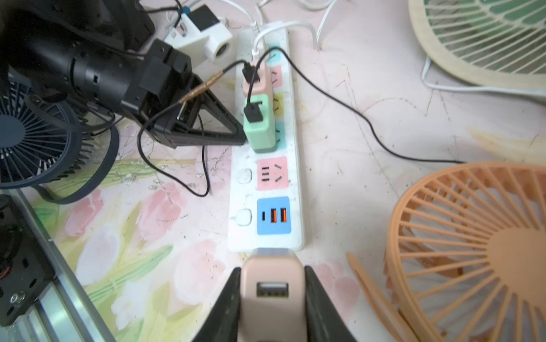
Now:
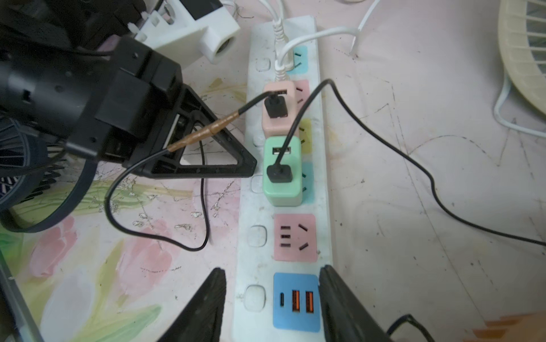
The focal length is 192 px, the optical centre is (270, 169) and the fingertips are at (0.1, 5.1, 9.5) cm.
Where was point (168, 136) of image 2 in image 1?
[181, 108]
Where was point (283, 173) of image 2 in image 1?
[255, 111]
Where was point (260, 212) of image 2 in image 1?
[247, 160]
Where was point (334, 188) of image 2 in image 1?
[304, 144]
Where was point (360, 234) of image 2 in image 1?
[325, 174]
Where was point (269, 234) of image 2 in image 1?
[253, 174]
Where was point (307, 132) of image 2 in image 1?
[280, 101]
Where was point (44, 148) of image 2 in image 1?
[80, 135]
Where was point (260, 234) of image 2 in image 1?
[247, 174]
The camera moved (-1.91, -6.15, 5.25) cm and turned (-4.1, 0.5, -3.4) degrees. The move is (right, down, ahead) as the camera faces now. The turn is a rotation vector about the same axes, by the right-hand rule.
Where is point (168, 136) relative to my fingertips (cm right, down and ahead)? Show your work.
In image 1: (181, 108)
Lens distortion: small, but non-square pixels can throw off triangulation
Depth ≈ 13.3 cm
Right of the camera ≈ -7.1 cm
Down from the camera ≈ -2.1 cm
From the fingertips = (right, down, depth) − fingertips = (-7.1, -2.1, 13.3) − (0.1, 5.1, 9.5) = (-7.2, -7.2, 3.8) cm
Between the fingers? no
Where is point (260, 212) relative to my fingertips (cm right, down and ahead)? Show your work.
In image 1: (247, 160)
Lens distortion: small
Without the rotation = (247, 160) rotated by (4.1, -0.5, 3.4) degrees = (246, 145)
Shift in y = 145 − 212 = -67 px
Pixels from centre = 145 − 169 = -24 px
Depth = (focal length × move down − pixels from centre × move ahead) / shift = (192 × (-6.15) − (-24) × 5.25) / (-67) = (-1180.8 − (-126)) / (-67) = -1054.8 / (-67) = 15.7 cm
Right of the camera ≈ -0.8 cm
Down from the camera ≈ 3.3 cm
From the fingertips = (right, down, depth) − fingertips = (-0.8, 3.3, 15.7) − (0.1, 5.1, 9.5) = (-0.9, -1.8, 6.2) cm
Between the fingers? no
